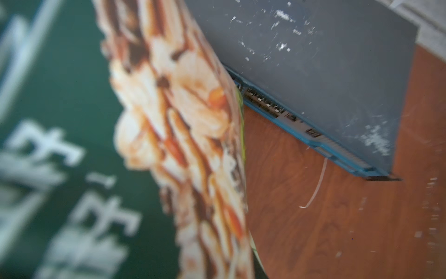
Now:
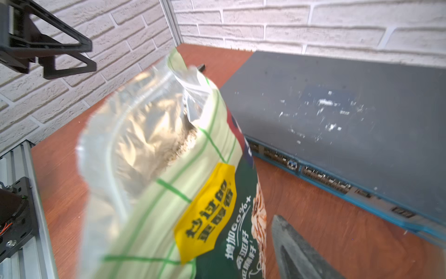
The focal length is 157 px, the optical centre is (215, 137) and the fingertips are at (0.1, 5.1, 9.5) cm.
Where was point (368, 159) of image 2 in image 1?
[303, 85]
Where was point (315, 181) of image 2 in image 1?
[253, 104]
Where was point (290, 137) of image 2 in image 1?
[239, 52]
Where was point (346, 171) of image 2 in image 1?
[284, 96]
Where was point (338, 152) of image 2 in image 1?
[281, 75]
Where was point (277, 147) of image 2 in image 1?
[223, 62]
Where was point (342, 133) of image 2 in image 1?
[290, 55]
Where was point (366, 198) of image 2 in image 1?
[291, 122]
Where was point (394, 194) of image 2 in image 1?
[313, 118]
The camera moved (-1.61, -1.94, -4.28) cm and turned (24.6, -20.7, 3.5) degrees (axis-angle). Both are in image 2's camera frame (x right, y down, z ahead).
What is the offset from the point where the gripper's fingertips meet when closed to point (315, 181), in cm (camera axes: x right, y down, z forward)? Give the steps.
In image 1: (253, 104)
Lens distortion: small, but non-square pixels can throw off triangulation
Depth: about 24.3 cm
Right of the camera: about 15.6 cm
Down from the camera: about 6.4 cm
Offset = (right, down, depth) - fingertips = (15.6, 6.4, 24.3) - (0.1, 5.1, 9.5) = (15.5, 1.3, 14.8) cm
Would closing now pinch that exact spot? no
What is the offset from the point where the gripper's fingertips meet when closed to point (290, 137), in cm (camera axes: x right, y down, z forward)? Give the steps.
In image 1: (239, 52)
Lens distortion: small, but non-square pixels can throw off triangulation
Depth: about 26.4 cm
Right of the camera: about 12.8 cm
Down from the camera: about 0.1 cm
Offset = (right, down, depth) - fingertips = (12.8, 0.1, 26.4) - (0.1, 5.1, 9.5) = (12.7, -5.0, 16.9) cm
Would closing now pinch that exact spot? no
